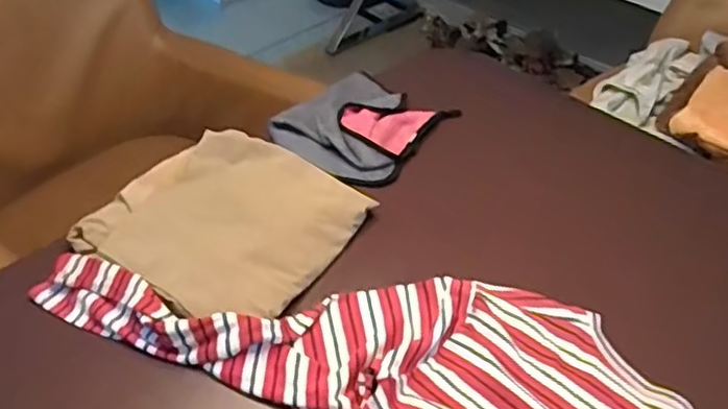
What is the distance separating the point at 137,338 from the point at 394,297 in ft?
0.846

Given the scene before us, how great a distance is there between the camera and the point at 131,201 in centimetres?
77.4

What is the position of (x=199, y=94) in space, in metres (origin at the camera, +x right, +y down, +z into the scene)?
(-0.316, -0.212, 1.316)

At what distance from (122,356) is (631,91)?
1046mm

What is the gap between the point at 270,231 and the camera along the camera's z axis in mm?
741

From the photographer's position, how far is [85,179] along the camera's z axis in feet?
4.627

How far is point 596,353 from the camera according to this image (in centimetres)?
67.0

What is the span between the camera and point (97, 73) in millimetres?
1394

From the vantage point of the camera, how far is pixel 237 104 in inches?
53.40

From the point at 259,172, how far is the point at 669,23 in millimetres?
1035

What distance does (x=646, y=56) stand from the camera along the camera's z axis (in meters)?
1.356

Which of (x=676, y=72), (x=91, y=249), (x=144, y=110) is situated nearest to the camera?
(x=91, y=249)

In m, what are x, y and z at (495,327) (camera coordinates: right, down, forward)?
(0.132, 0.123, 0.685)

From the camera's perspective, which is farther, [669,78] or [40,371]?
[669,78]

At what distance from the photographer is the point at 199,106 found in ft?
4.400

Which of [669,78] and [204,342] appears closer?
[204,342]

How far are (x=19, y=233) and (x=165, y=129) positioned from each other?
347 millimetres

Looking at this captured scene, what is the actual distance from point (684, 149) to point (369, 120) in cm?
62.1

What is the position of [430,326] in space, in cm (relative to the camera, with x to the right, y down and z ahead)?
(6.6, 12.1, 67.9)

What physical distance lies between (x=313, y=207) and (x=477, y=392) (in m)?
0.271

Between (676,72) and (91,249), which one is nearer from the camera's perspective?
(91,249)

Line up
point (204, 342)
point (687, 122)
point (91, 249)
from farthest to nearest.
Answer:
point (687, 122) > point (91, 249) > point (204, 342)

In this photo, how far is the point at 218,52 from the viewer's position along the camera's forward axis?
1574mm
